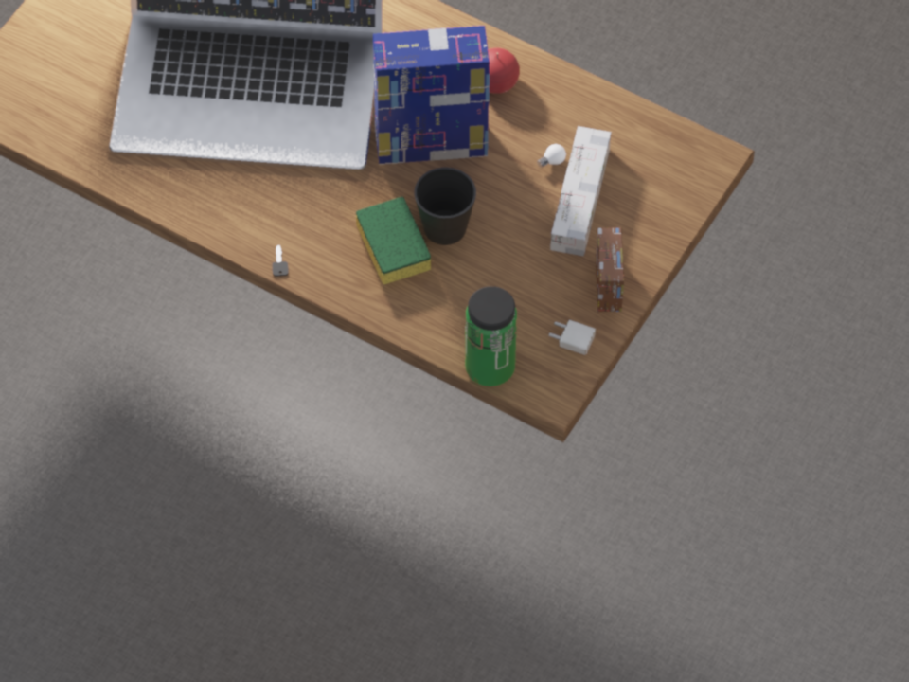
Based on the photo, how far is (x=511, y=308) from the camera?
4.263 metres

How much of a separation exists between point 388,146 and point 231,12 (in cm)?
31.9

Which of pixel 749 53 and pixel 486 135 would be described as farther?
pixel 749 53

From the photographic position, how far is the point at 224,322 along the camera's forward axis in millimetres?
5537

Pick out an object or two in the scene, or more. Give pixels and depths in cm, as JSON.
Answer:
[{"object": "box", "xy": [431, 94], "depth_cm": 443.8}]

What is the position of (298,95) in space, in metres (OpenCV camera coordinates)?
(-0.211, -0.332, 4.606)

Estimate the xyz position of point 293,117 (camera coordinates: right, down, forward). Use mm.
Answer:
(-217, -300, 4586)

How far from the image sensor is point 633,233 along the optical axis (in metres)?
4.502

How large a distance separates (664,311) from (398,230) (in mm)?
1168

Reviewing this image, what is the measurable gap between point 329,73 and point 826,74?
143.7cm

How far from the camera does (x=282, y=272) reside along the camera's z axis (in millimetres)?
4462

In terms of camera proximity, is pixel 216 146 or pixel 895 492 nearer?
pixel 216 146

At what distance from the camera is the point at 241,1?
182.85 inches

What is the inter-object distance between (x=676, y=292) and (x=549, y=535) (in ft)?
1.655

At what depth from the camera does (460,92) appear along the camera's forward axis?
4441 millimetres

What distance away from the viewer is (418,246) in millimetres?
4452

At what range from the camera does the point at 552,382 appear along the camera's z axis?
437.7 centimetres

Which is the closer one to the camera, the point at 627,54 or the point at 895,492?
the point at 895,492
